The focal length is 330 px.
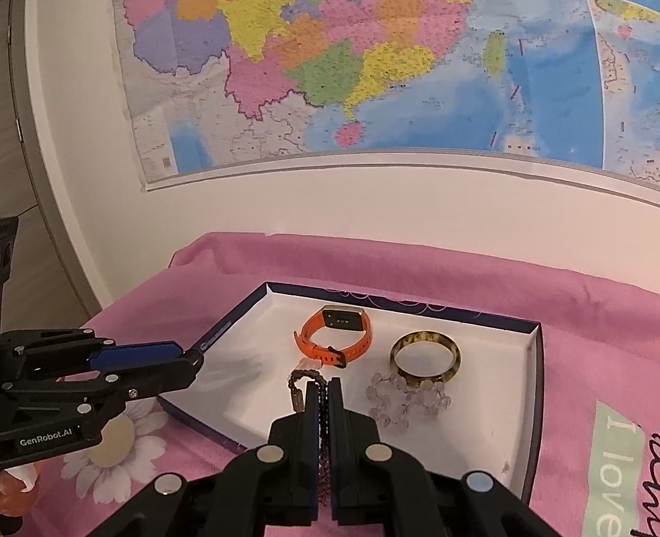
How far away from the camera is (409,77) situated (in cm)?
28.8

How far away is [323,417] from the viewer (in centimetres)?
9.8

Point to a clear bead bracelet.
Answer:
[406,400]

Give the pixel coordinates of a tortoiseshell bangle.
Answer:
(425, 358)

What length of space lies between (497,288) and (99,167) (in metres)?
0.983

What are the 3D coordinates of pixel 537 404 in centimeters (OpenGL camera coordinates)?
(14.7, -8.9, -17.8)

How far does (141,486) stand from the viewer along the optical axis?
18.3 centimetres

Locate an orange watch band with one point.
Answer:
(337, 335)

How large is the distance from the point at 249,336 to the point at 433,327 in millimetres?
192

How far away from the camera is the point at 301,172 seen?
16.47 inches

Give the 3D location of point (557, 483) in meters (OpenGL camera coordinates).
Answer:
(0.156, -0.135, -0.141)

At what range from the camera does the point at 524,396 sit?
0.211 metres

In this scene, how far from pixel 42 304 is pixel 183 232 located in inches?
36.08

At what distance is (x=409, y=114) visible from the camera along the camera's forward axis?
1.021 ft

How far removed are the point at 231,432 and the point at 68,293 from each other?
1298mm

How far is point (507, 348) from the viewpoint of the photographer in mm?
258

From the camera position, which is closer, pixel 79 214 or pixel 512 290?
pixel 512 290

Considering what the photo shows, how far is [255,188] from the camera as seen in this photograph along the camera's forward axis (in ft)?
1.552

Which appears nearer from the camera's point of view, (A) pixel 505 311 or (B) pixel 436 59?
(B) pixel 436 59

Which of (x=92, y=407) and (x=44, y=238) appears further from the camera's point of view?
(x=44, y=238)

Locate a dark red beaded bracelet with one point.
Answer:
(324, 405)
